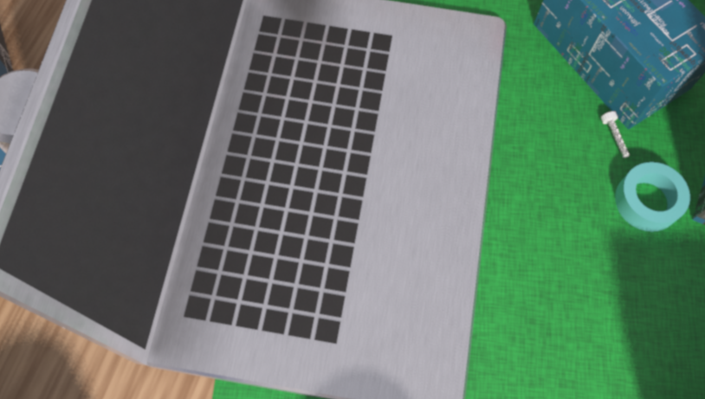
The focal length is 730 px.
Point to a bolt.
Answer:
[610, 120]

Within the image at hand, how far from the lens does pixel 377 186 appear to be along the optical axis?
0.560m

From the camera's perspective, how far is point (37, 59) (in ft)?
2.011

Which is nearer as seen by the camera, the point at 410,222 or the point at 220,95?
the point at 410,222

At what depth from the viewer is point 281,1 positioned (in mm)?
623

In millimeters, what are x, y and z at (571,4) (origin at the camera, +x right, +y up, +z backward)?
(172, 154, -573)

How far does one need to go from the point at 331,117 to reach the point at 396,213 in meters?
0.096

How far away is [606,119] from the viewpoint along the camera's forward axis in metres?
0.589

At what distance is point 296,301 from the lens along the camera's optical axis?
0.524 m

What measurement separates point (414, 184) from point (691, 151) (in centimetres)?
23.0

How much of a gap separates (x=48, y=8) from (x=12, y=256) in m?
0.363

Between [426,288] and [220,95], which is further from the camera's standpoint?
[220,95]

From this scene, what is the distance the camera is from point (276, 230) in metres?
0.545

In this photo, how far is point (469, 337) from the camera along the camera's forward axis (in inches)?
20.35

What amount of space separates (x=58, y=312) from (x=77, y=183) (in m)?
0.070

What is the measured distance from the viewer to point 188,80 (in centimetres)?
52.0

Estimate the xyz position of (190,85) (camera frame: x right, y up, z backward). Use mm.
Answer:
(-117, 83, -526)

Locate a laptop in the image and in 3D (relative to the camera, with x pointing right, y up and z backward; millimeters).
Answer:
[258, 189], at (-72, 8, -556)
